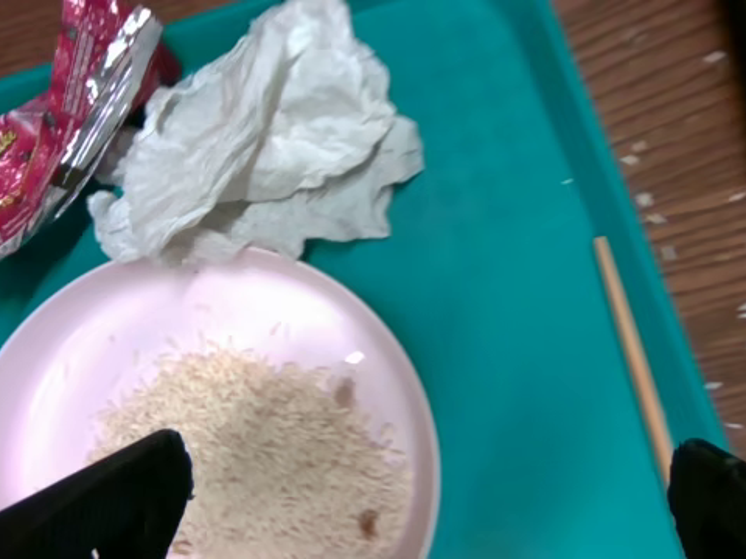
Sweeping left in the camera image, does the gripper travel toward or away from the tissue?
toward
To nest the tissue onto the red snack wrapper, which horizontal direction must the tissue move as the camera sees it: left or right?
left
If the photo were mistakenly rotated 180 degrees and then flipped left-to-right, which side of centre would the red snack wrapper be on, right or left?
left
